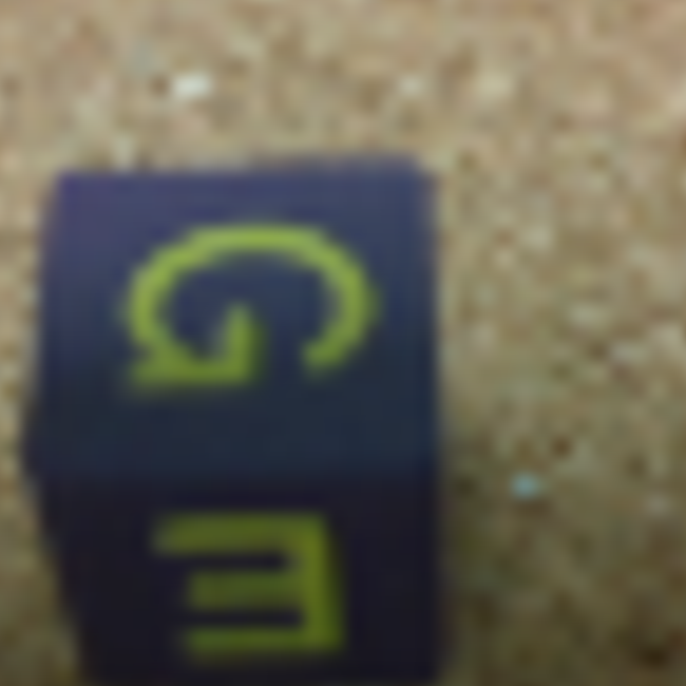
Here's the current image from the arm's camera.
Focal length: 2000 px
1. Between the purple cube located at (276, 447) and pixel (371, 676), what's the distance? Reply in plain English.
28 mm
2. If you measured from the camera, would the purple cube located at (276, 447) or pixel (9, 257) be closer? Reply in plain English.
The purple cube located at (276, 447) is closer.
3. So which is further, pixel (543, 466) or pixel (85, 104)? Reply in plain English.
Probably pixel (85, 104).
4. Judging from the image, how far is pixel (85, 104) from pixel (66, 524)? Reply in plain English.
Straight line: 74 mm.
